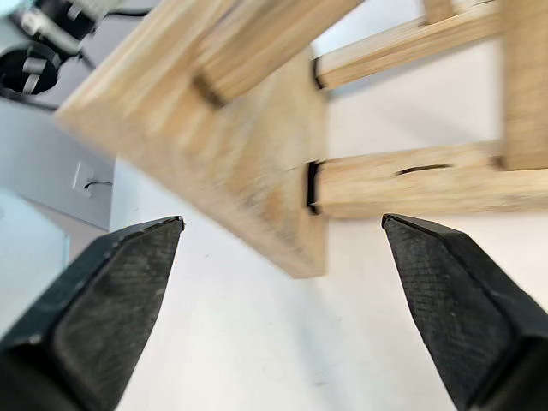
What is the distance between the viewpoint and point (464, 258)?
0.061 meters

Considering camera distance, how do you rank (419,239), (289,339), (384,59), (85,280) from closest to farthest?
(85,280), (419,239), (289,339), (384,59)

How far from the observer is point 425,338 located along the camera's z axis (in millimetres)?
72

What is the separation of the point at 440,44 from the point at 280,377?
256 mm

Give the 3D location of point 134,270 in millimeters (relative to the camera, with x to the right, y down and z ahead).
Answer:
(-38, 14, 68)

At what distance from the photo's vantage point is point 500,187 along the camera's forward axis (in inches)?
4.65

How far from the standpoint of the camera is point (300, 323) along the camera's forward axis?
152 mm

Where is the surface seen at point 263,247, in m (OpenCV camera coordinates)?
(-0.008, 0.017, 0.141)

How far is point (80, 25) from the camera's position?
0.259 meters

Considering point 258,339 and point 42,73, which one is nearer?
point 258,339

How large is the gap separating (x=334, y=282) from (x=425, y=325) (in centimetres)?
8.4

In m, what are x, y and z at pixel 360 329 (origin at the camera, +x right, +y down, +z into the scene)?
(0.043, 0.060, 0.137)

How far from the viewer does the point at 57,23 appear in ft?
0.812

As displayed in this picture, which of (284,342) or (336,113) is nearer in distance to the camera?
(284,342)

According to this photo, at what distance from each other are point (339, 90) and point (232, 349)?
0.782 ft

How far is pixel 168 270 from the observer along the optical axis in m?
0.089

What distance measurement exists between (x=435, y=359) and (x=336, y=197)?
0.341ft

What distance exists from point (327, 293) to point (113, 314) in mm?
118

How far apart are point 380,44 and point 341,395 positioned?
246 millimetres

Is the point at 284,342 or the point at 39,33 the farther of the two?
the point at 39,33

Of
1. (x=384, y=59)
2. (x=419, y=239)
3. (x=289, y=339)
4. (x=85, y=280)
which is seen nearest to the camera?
(x=85, y=280)

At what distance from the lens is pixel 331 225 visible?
0.177m

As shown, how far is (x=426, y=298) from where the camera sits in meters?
0.072
